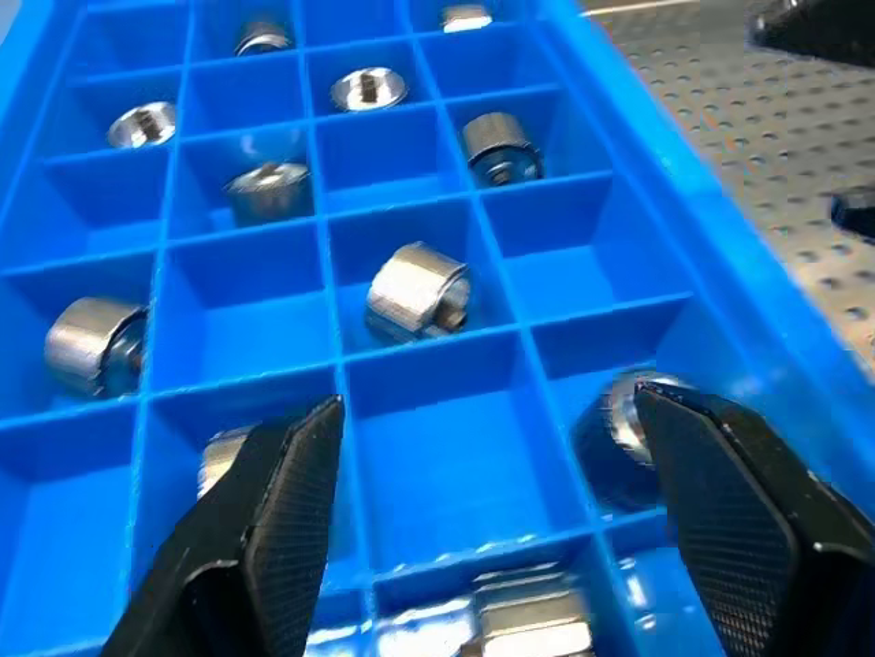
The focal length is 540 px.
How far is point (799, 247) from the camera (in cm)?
24.0
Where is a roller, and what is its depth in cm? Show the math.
Pixel: (417, 289)
Edges: (368, 292), (469, 292)
Size in pixels = 469 - 368 = 101 px
Physical size ≈ 3.3 cm
Depth = focal length × physical size / size in pixels = 540 × 3.3 / 101 = 17.6 cm
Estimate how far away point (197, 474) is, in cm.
15.4
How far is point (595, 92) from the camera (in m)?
0.19
